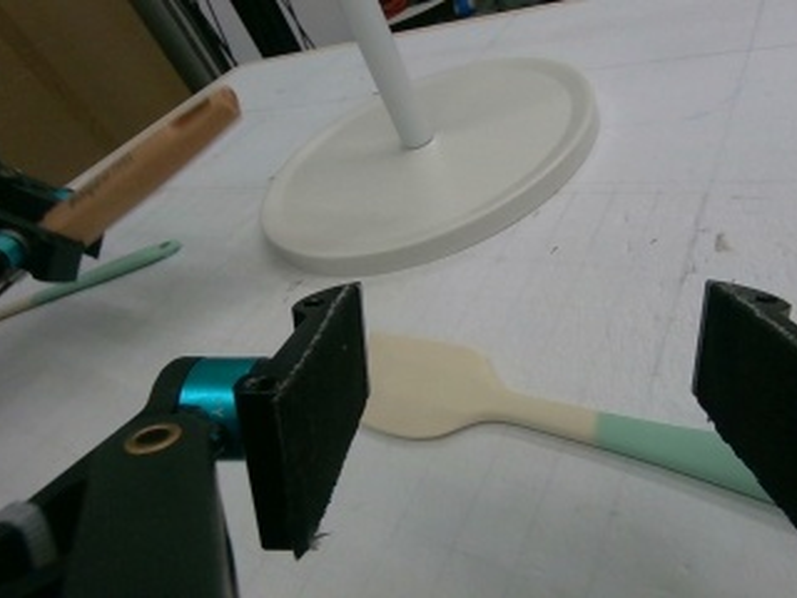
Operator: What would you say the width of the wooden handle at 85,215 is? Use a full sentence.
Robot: The real width of the wooden handle at 85,215 is roughly 18 mm.
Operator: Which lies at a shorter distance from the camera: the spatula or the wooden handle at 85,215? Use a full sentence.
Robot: Between the spatula and the wooden handle at 85,215, the one closer to the camera is the spatula.
